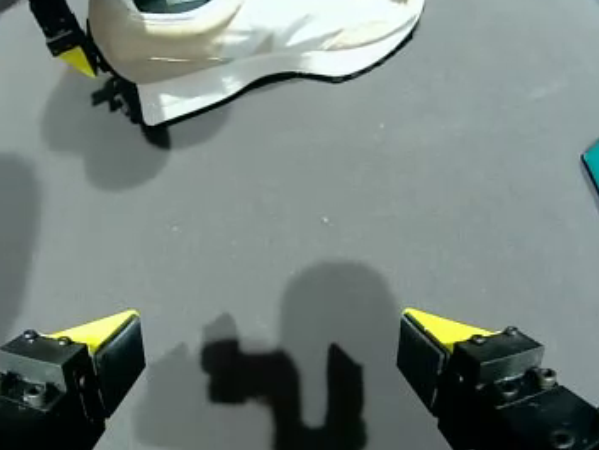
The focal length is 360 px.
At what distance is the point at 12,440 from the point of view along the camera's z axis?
0.04 meters

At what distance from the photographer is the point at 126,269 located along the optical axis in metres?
0.22

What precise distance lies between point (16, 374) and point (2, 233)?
0.758 ft

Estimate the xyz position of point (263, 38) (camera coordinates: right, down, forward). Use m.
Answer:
(-0.023, -0.127, 0.220)

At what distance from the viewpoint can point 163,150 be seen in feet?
0.81

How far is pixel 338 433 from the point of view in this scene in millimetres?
192

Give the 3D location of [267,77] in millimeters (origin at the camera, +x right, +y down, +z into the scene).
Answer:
(-25, -119, 272)

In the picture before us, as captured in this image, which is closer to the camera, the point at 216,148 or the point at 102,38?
the point at 102,38

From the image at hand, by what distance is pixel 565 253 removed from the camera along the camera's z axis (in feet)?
0.77

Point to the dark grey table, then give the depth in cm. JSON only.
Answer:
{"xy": [484, 189], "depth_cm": 24.9}

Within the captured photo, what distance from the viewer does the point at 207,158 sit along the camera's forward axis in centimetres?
24.6

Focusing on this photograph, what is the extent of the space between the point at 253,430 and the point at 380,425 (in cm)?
7.7

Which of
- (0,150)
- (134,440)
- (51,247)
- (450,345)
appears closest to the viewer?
(450,345)

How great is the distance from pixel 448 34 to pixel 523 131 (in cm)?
12.3

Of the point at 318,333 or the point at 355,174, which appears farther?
the point at 355,174

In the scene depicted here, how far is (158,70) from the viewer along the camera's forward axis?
0.711ft

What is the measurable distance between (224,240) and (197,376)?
89 millimetres

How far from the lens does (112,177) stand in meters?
0.24
